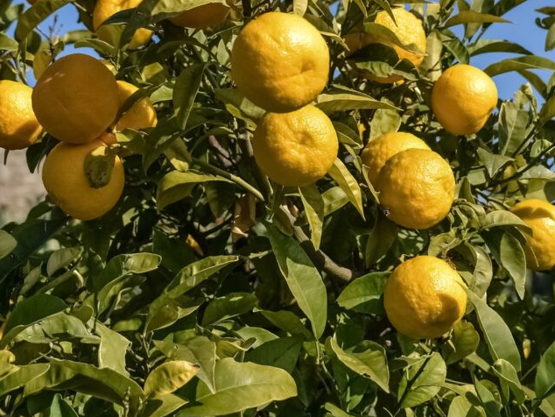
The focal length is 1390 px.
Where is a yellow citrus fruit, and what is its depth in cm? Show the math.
Position in the image: (279, 61)
Endpoints: (249, 22), (311, 101)
Apparent size = sqrt((311 - 249)**2 + (101 - 22)**2) = 100 px
True size ~ 7.7 cm
Distance = focal length * true size / apparent size = 1390 * 7.7 / 100 = 107.0 cm
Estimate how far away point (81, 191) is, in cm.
120.2
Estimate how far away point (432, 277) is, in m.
1.159
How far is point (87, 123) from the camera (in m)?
1.195
